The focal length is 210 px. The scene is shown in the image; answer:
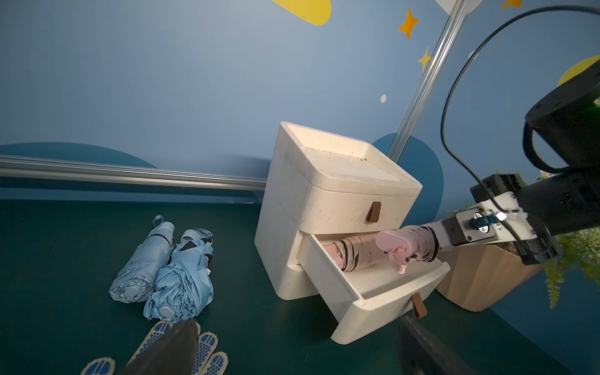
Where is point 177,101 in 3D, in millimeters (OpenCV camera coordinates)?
(-276, -224, 488)

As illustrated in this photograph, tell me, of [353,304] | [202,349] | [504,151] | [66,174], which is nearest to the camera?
[353,304]

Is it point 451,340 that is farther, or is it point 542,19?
point 542,19

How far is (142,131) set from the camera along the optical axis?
0.49 meters

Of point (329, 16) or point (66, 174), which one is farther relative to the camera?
point (329, 16)

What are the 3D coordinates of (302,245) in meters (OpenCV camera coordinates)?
(0.011, 0.066, 0.353)

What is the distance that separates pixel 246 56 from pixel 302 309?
0.54 meters

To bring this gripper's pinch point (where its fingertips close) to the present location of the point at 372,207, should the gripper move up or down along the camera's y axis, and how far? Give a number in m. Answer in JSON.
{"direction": "up", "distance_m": 0.043}

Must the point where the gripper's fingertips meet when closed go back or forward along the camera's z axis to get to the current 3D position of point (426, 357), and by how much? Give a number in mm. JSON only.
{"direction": "back", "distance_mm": 26}

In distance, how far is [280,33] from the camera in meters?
0.50

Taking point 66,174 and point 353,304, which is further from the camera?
point 66,174

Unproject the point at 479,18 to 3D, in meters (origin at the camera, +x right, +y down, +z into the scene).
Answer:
(0.536, -0.510, 0.617)

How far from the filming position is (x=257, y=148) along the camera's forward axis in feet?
2.07

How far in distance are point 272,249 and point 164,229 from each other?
20.6 centimetres

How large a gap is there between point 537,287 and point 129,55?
1.03m

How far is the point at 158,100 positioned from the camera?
472 mm

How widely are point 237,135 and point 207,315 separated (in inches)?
16.78

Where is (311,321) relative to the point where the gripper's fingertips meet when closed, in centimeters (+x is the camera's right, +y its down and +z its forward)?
(2.8, 14.6, 28.2)

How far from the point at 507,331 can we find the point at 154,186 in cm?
93.4

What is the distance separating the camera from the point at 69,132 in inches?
16.94

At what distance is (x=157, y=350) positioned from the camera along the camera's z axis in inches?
2.86

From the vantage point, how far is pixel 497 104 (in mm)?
595

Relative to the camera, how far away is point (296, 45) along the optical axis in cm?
52.8

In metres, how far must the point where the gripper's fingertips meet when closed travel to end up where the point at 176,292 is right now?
0.27

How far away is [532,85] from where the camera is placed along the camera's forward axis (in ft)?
1.76

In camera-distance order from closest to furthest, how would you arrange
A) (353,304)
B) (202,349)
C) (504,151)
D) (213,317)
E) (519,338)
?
(353,304)
(202,349)
(213,317)
(519,338)
(504,151)

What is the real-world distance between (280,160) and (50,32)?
43.1cm
